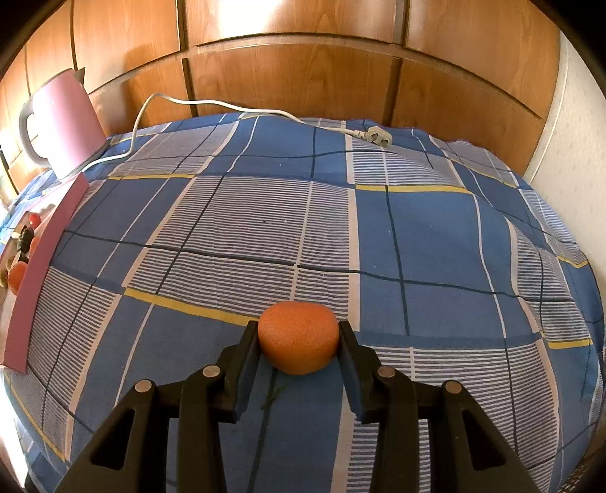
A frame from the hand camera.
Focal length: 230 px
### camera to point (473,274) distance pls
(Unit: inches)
6.2 in

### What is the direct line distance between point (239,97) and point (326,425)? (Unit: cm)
47.8 cm

